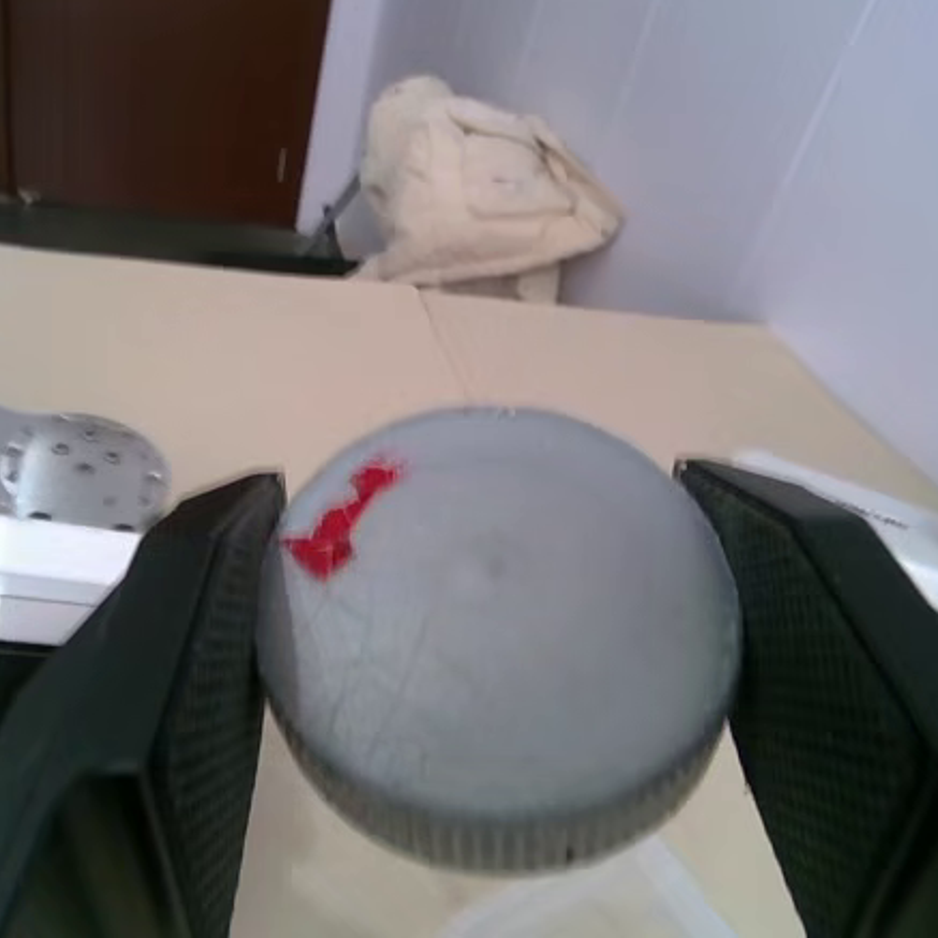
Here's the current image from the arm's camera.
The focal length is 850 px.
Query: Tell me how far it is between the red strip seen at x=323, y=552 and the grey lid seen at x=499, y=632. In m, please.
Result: 0.019 m
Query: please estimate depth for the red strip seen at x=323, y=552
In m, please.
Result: 0.085 m
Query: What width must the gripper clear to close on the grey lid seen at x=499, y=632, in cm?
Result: 4.6 cm
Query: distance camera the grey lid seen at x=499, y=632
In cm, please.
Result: 7.8 cm
